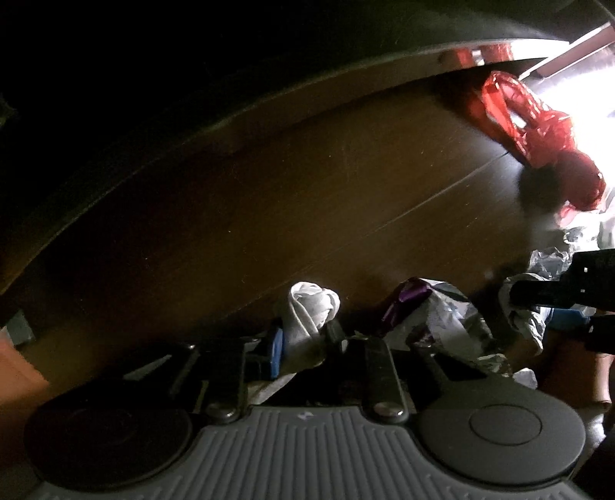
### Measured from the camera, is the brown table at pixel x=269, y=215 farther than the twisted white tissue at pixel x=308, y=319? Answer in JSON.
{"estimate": true}

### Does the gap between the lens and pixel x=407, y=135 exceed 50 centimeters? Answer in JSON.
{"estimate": false}

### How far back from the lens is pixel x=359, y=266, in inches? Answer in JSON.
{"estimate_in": 7.5}

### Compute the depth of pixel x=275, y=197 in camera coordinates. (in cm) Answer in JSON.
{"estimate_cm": 18.3}

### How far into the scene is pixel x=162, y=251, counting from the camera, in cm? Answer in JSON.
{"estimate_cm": 17.4}

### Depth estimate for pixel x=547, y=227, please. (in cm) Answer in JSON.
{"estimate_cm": 21.4}

